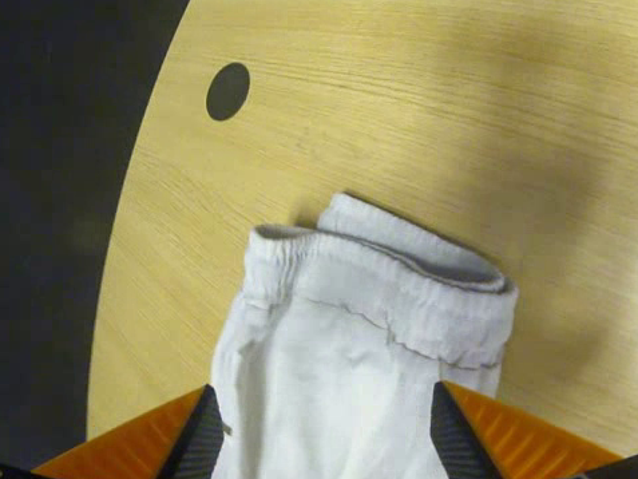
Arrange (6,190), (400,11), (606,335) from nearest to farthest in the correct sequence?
1. (606,335)
2. (400,11)
3. (6,190)

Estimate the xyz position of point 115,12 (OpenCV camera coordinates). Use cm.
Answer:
(-24.2, -31.4, 42.8)

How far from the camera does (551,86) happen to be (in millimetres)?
206

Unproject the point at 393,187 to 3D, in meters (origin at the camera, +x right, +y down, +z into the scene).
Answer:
(0.047, -0.037, 0.270)

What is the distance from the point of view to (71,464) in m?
0.08

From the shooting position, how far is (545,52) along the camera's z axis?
20.8 cm

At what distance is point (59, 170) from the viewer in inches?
18.72

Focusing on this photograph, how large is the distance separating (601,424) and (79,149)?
594 millimetres

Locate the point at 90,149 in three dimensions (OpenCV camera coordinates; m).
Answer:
(-0.289, -0.132, 0.498)

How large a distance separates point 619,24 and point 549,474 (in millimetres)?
252

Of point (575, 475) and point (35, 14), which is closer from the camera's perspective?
point (575, 475)

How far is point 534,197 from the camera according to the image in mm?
213

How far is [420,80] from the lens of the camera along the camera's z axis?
0.857ft

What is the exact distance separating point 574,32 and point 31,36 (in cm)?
49.7

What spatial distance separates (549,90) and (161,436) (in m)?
0.25

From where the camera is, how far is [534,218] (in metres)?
0.21

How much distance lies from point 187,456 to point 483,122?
0.23 metres

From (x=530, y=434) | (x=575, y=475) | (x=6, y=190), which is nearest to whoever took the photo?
(x=575, y=475)

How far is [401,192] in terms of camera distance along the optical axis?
26.7 cm

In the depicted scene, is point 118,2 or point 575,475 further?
point 118,2

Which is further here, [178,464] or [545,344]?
[545,344]

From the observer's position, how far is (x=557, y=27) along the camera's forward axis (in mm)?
203

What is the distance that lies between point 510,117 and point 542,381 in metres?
0.16
